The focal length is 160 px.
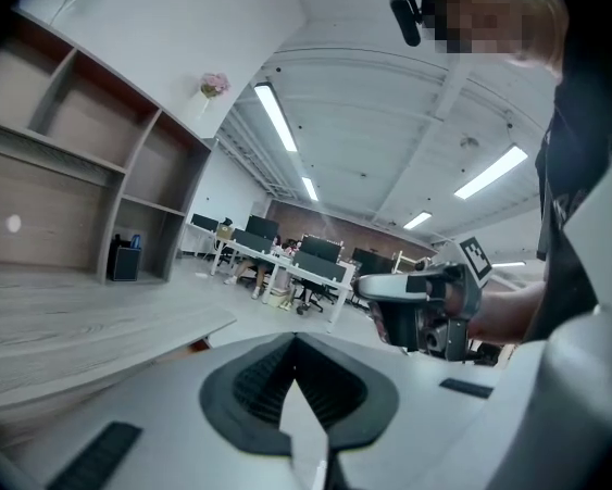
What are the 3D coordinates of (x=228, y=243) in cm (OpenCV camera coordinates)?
(-126.6, -2.9, 252.6)

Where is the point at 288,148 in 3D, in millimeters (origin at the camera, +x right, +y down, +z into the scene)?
(-239, -1450, 2268)

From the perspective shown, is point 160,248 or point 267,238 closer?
point 160,248

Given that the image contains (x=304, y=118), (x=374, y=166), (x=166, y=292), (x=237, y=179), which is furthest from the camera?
(x=237, y=179)

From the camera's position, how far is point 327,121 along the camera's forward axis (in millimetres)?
2028

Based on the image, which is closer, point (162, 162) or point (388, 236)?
point (162, 162)

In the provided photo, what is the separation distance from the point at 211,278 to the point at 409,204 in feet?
13.790

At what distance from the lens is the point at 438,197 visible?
2600 millimetres

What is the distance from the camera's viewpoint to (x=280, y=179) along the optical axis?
4.126 metres

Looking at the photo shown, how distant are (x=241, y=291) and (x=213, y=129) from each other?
95.10 inches

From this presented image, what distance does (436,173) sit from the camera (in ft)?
6.923

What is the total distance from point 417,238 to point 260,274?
4.363 metres

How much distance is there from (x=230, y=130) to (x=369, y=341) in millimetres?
4547

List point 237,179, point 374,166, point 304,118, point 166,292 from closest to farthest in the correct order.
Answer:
point 166,292
point 304,118
point 374,166
point 237,179

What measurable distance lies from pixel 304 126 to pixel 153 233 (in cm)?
257.3

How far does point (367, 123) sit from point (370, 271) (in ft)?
11.177

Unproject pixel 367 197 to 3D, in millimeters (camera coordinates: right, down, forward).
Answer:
(1456, -1129, 3721)

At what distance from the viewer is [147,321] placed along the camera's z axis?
0.263 metres

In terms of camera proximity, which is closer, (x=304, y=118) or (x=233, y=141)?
(x=304, y=118)

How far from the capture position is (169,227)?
517 mm

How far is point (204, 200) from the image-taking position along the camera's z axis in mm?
3224

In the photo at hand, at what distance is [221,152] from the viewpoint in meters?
3.205

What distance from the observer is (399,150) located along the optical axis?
6.786 feet
